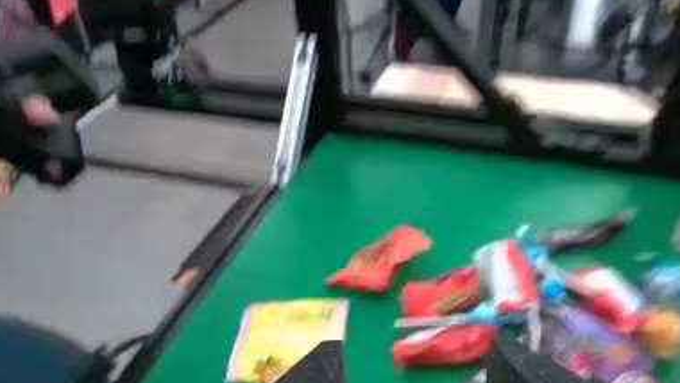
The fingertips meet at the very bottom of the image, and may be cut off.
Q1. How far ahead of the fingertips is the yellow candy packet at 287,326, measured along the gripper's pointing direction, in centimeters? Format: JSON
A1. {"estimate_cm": 29.5}

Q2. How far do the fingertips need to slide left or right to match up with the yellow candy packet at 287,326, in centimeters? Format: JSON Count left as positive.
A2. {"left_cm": 6.7}

